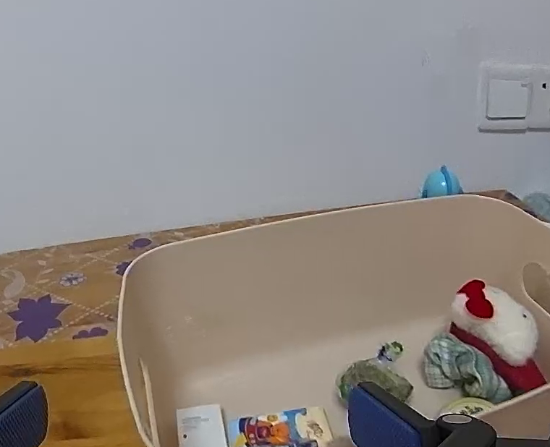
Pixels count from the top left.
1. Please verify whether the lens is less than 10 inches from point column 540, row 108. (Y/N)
N
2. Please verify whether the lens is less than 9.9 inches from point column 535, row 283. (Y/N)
N
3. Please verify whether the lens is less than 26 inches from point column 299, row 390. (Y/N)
Y
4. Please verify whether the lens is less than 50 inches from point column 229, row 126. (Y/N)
Y
